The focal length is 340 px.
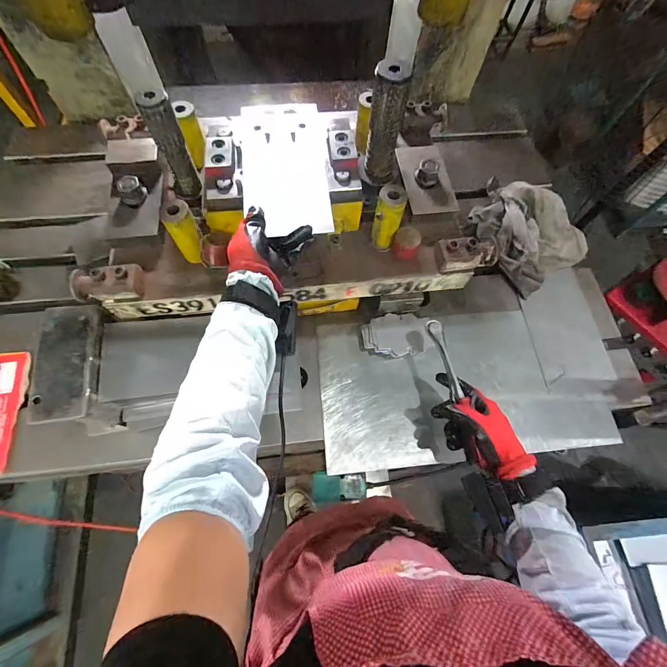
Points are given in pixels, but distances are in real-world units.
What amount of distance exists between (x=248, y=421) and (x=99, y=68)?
2.938 ft

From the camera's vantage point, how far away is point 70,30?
258 mm

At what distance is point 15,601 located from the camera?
99.1 centimetres

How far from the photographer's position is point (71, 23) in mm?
255

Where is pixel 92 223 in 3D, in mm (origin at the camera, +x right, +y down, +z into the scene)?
(-445, -203, 633)

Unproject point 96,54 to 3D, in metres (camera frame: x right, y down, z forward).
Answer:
(-0.501, -0.590, 0.723)

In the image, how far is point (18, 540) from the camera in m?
1.073

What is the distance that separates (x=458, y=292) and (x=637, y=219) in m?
1.920

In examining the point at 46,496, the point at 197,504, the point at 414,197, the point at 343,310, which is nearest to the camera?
the point at 197,504

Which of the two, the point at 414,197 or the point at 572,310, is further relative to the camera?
the point at 572,310

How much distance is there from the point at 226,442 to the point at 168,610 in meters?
0.114

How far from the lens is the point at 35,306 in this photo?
71.8 centimetres

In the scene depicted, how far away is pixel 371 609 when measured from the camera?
22.8 centimetres

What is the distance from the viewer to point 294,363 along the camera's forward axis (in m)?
0.608

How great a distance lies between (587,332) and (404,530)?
1.679ft

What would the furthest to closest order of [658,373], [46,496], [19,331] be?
[46,496] > [658,373] > [19,331]

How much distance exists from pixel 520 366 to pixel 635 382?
20.7 centimetres

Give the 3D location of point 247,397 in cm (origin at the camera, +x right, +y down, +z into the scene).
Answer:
(-8.0, 5.9, 31.8)

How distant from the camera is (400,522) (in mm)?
486

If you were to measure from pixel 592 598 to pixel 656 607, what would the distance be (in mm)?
1195

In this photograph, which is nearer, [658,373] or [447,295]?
[447,295]

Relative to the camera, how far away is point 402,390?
60.5cm

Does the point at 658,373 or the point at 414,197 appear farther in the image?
the point at 658,373
